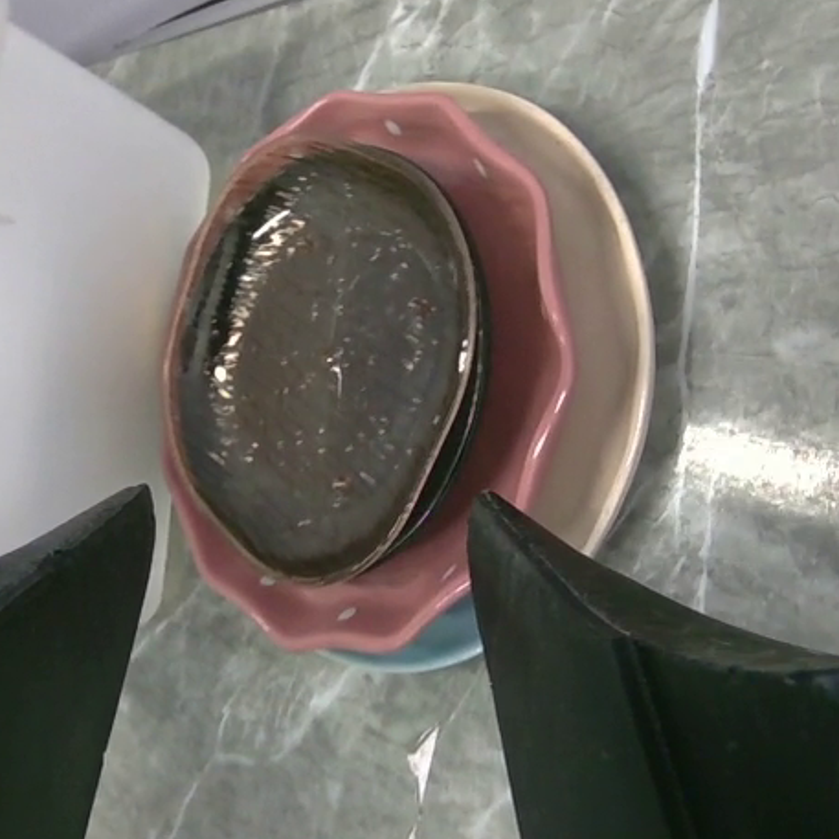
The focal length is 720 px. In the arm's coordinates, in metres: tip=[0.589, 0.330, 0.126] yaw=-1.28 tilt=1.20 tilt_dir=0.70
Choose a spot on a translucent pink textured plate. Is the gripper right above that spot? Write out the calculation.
Translucent pink textured plate: pixel (368, 614)
Going straight down, the gripper lands at: (561, 512)
Gap right in the image ≈ -0.058 m
Gap up in the image ≈ -0.033 m
Image right, in the arm's axes = (cos(yaw), sin(yaw)) = (cos(-1.28), sin(-1.28)) = (0.287, -0.958)
Image up, in the arm's axes = (-sin(yaw), cos(yaw)) = (0.958, 0.287)
Move = gap right × image right + gap up × image up = -0.058 × (0.287, -0.958) + (-0.033) × (0.958, 0.287) = (-0.048, 0.046) m
Target = tip + move = (0.589, 0.330) + (-0.048, 0.046) = (0.541, 0.376) m
Distance to move = √((-0.048)² + 0.046²) = 0.066 m
Lined up (within 0.02 m)? 0.066 ≥ 0.02, so no
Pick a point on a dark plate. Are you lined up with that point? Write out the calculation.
Dark plate: pixel (324, 342)
Going straight down, the gripper lands at: (561, 512)
Gap right in the image ≈ -0.069 m
Gap up in the image ≈ 0.059 m
Image right, in the arm's axes = (cos(yaw), sin(yaw)) = (cos(-1.28), sin(-1.28)) = (0.287, -0.958)
Image up, in the arm's axes = (-sin(yaw), cos(yaw)) = (0.958, 0.287)
Move = gap right × image right + gap up × image up = -0.069 × (0.287, -0.958) + 0.059 × (0.958, 0.287) = (0.037, 0.083) m
Target = tip + move = (0.589, 0.330) + (0.037, 0.083) = (0.626, 0.413) m
Distance to move = √(0.037² + 0.083²) = 0.091 m
Lined up (within 0.02 m)? 0.091 ≥ 0.02, so no
